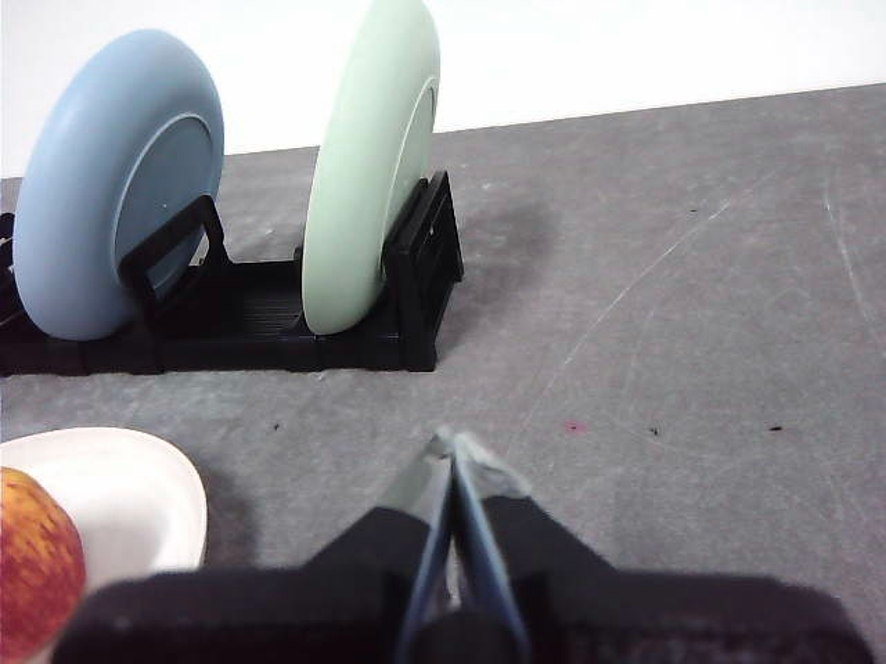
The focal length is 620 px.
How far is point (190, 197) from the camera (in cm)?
42.7
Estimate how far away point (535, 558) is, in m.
0.08
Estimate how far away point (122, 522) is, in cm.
28.7
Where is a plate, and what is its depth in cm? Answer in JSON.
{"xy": [130, 144], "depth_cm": 32.7}
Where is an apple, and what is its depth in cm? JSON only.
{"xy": [42, 549], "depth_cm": 22.7}
